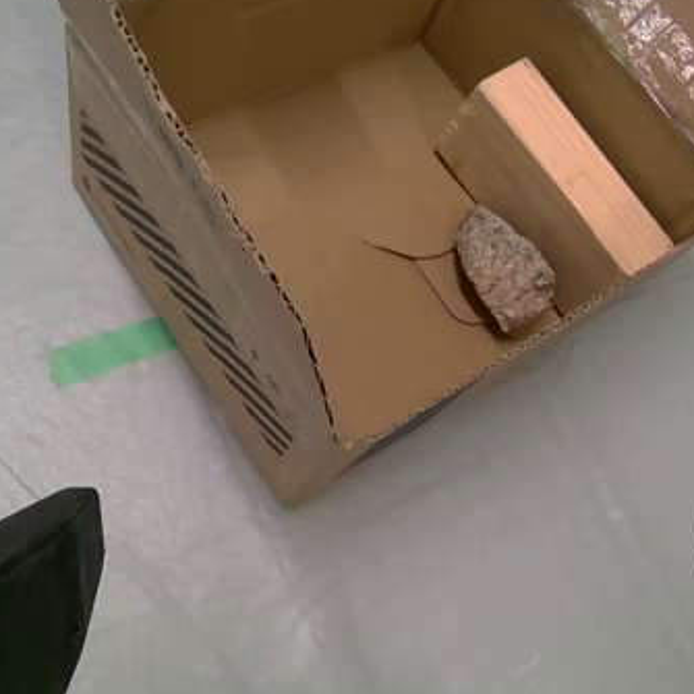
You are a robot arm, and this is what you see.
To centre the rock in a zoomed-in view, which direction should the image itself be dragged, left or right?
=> Left.
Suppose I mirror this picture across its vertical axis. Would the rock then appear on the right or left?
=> Left.
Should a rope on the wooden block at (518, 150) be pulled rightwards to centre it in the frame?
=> No.
